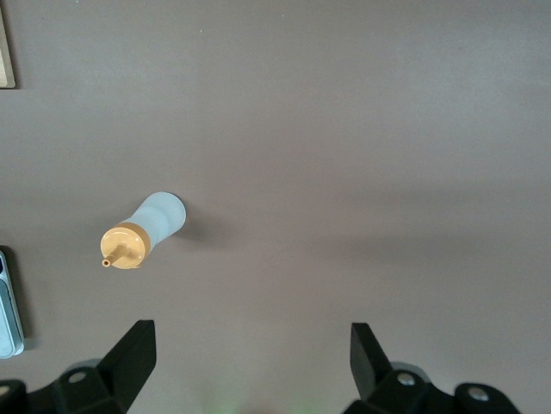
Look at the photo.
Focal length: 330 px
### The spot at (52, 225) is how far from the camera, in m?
approx. 0.548 meters

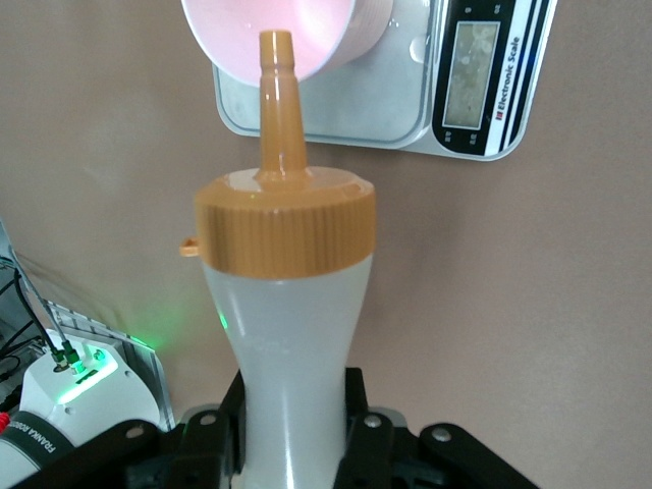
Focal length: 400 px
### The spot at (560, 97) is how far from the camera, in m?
approx. 0.219 meters

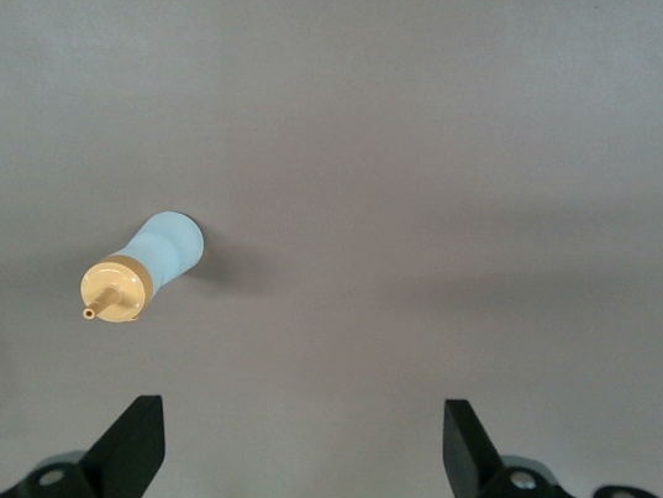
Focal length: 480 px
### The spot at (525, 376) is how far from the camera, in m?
approx. 0.590 meters

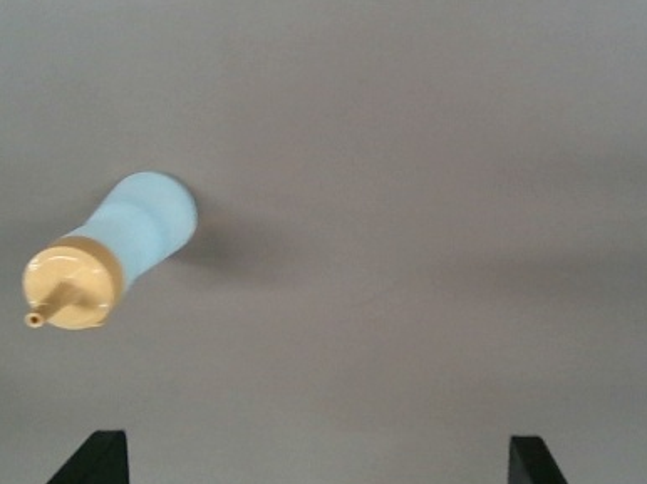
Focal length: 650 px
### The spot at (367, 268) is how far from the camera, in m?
approx. 0.539 meters

